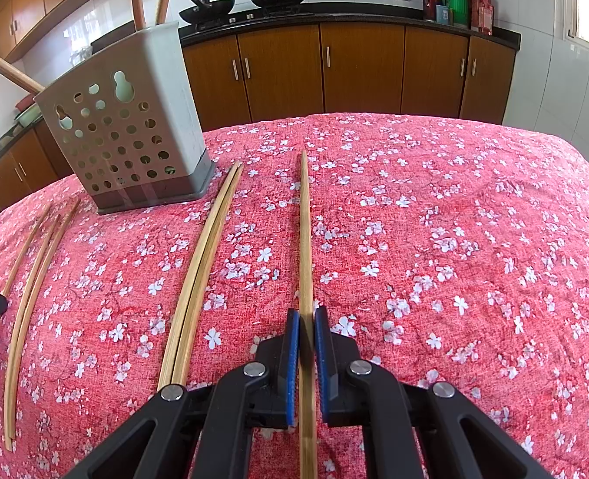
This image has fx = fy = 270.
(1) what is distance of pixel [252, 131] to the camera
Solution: ~11.4 inches.
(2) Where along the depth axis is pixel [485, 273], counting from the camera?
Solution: ~5.2 inches.
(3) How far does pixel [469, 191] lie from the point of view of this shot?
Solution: ~7.5 inches.
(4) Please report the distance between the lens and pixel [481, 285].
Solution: ~5.0 inches.
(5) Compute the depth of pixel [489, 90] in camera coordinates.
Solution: ~42.8 inches.
